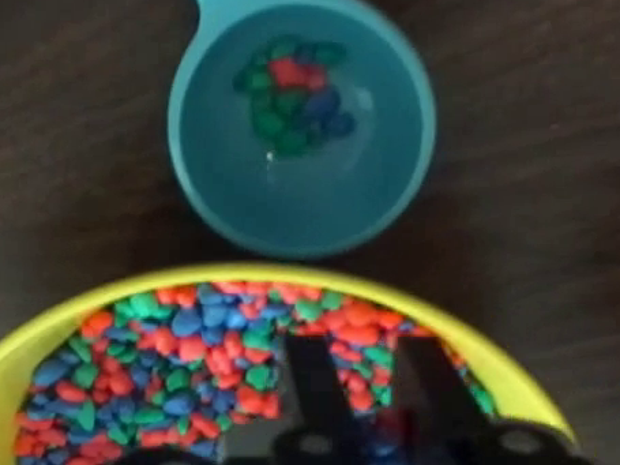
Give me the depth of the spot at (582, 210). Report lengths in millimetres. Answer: Its depth is about 281 mm.
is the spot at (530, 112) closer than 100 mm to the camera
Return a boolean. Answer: False
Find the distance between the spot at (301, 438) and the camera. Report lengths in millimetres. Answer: The camera is 129 mm from the spot at (301, 438).
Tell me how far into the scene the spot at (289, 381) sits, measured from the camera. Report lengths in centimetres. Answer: Approximately 15.6 cm.
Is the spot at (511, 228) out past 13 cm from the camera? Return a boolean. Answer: True
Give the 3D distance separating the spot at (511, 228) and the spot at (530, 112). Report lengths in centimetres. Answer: My estimate is 3.3 cm.
